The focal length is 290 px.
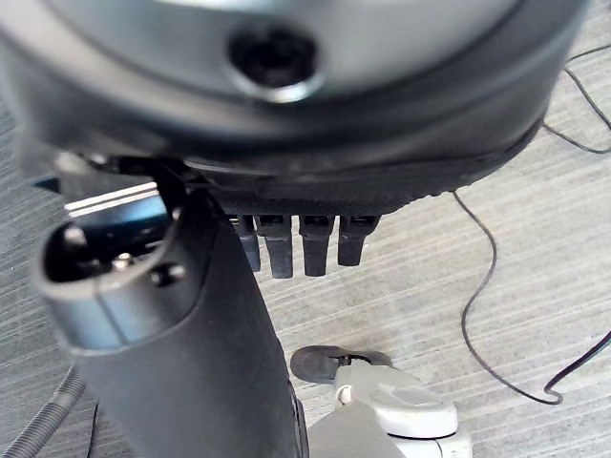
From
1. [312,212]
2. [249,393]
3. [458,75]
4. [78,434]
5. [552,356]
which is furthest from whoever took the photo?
[78,434]

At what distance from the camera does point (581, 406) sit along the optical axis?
1.486 ft

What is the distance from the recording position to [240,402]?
0.066m

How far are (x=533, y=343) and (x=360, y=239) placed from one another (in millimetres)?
519

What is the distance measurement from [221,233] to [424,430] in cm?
29.4

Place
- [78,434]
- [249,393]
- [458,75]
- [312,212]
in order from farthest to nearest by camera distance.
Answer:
[78,434]
[312,212]
[249,393]
[458,75]

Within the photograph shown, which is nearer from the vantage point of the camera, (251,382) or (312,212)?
(251,382)

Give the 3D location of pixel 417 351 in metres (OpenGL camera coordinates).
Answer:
(0.202, -0.200, -0.514)

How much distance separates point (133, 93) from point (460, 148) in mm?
61

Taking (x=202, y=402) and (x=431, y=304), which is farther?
(x=431, y=304)

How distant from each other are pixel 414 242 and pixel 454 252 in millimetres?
72

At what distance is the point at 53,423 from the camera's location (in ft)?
1.478

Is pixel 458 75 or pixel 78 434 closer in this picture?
pixel 458 75

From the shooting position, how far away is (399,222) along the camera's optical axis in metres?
0.563

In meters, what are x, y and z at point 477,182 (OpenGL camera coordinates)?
(0.329, 0.108, -0.548)

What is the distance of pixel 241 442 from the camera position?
2.76 inches

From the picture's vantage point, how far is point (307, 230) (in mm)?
137

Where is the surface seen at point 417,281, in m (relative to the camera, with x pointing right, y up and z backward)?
(0.210, -0.077, -0.536)

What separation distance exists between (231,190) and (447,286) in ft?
1.765

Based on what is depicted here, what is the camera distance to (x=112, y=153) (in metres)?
0.051

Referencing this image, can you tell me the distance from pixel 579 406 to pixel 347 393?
437mm

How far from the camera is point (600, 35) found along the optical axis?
547mm

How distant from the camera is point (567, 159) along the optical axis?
0.520 m
